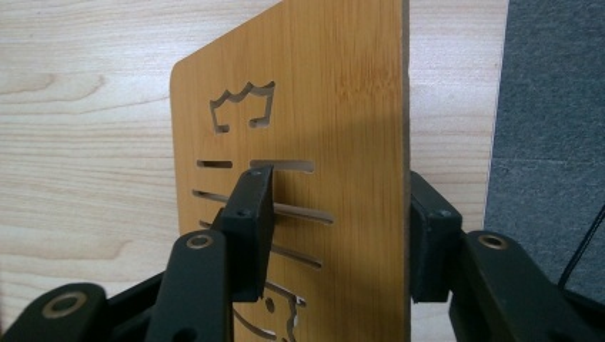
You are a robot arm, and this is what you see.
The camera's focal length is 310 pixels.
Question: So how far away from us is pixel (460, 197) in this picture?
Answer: 15.7 centimetres

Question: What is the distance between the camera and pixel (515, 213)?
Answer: 78.6 centimetres

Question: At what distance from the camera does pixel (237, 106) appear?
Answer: 11.3 centimetres

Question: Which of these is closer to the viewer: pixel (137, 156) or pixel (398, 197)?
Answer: Pixel (398, 197)

